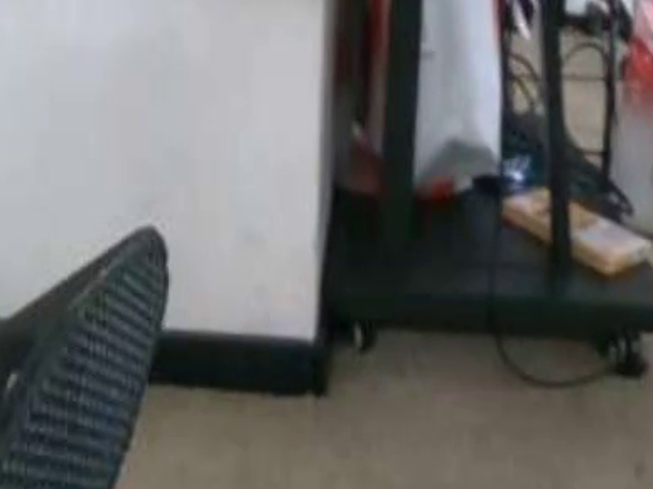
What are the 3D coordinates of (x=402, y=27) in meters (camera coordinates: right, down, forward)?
(0.087, -0.183, 0.915)

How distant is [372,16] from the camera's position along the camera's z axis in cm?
107.5

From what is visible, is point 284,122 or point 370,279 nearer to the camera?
point 284,122

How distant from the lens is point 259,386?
2.985ft

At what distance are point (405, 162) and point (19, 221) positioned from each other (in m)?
0.412

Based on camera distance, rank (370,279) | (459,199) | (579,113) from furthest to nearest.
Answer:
(579,113) → (459,199) → (370,279)

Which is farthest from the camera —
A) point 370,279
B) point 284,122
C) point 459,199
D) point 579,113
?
point 579,113

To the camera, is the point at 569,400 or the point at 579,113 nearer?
the point at 569,400

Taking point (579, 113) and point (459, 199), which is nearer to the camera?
point (459, 199)

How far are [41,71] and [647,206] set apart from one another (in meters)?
0.922

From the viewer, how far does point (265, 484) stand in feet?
2.615

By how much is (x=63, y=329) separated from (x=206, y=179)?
770mm

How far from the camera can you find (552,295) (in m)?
0.949

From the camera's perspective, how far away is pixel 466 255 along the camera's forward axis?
3.342 ft

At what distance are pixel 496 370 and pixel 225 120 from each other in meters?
0.388

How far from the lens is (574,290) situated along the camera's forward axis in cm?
95.7

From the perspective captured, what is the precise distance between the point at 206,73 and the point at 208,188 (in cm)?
8.9

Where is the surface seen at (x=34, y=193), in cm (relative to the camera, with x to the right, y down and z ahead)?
(-28.9, -4.0, 86.8)

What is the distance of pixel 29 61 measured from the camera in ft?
2.720

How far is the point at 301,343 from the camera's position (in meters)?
0.897

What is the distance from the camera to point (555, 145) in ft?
3.102

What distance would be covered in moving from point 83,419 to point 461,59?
0.975 metres

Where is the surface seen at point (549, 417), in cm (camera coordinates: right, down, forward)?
(24.6, 14.3, 89.4)
